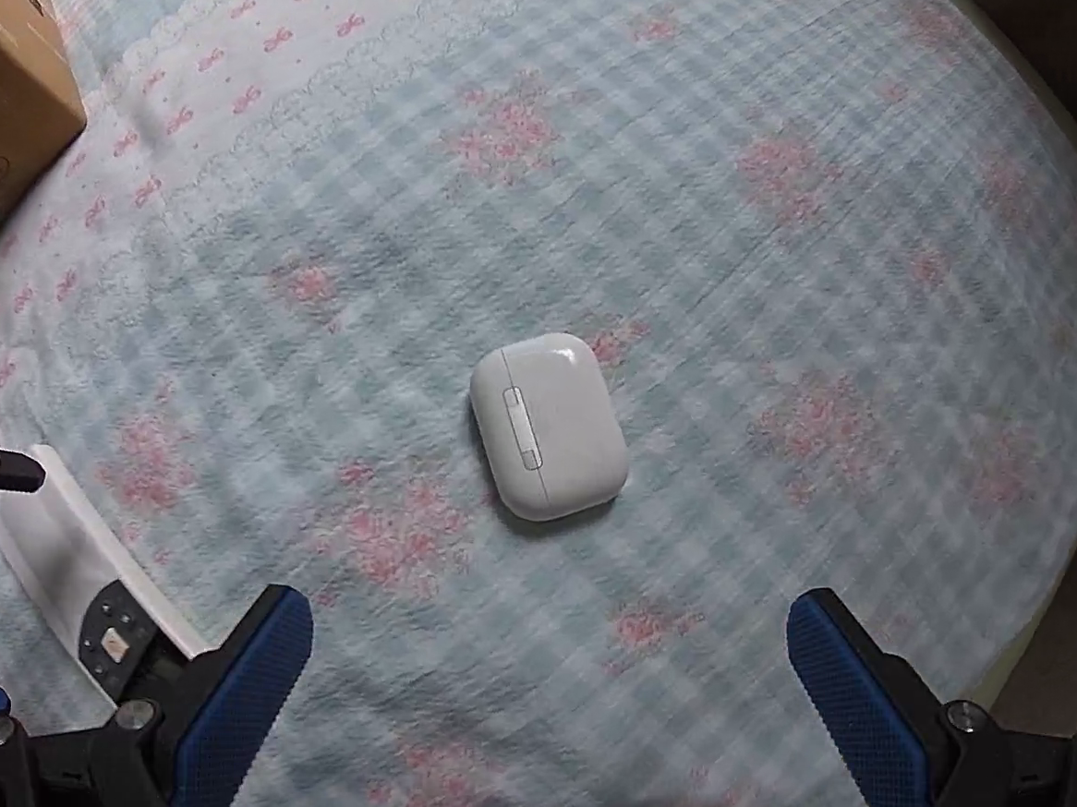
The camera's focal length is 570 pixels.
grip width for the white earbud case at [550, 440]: 4.3 cm.
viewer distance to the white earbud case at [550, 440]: 17.5 cm.
